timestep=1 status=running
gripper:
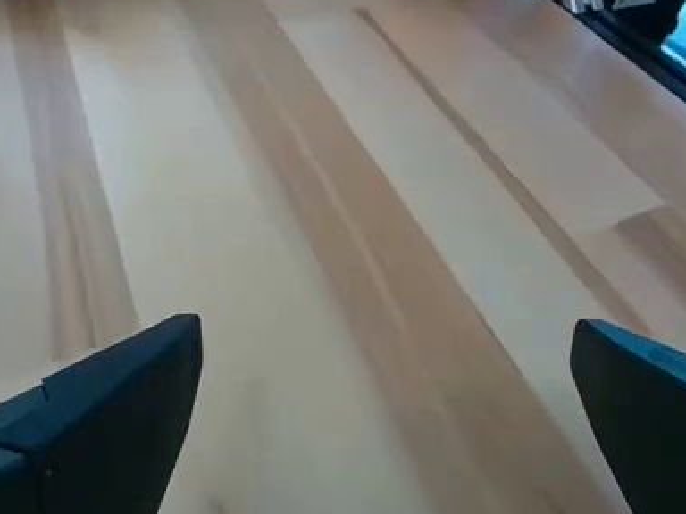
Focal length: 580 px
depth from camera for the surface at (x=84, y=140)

Approximately 19.8 cm.

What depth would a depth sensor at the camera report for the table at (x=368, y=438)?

That's 13.9 cm.

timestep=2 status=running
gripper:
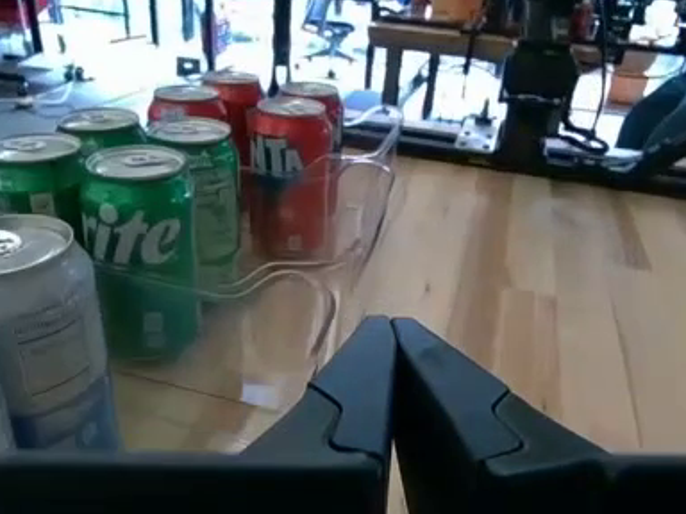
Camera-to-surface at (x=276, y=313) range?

The camera is 39.8 cm from the surface at (x=276, y=313).

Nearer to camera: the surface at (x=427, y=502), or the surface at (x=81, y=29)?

The surface at (x=427, y=502) is the nearer one.

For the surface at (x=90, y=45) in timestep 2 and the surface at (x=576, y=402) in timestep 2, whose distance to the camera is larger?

The farther one is the surface at (x=90, y=45) in timestep 2.

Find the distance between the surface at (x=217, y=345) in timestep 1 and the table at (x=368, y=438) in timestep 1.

Close to 4.6 cm.

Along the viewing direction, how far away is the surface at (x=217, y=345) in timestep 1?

About 15.2 cm.

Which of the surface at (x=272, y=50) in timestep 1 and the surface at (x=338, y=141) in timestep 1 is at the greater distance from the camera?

Probably the surface at (x=272, y=50) in timestep 1.

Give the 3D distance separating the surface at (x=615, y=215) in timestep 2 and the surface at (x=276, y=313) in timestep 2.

Roughly 36.1 cm.

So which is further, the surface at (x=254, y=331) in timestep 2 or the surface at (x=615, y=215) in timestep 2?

That would be the surface at (x=615, y=215) in timestep 2.

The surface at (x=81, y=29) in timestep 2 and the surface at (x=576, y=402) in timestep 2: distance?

Best guess: 446.4 cm.

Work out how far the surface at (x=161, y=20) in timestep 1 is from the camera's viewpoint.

25.1 cm or so.

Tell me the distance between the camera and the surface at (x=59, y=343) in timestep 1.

14.8 cm, roughly.

